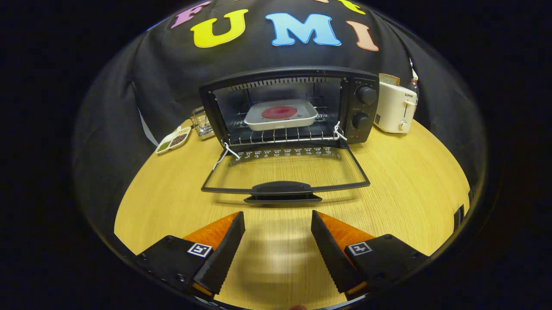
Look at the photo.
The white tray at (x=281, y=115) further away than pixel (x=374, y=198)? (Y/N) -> Y.
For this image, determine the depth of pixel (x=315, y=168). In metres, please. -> 0.256 metres.
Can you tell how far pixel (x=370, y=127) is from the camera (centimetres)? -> 24.2 centimetres.
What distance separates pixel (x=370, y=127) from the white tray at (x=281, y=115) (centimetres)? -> 18.7 centimetres.
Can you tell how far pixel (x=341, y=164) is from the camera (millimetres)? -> 252 millimetres.
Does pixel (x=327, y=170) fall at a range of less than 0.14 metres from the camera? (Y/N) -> N.
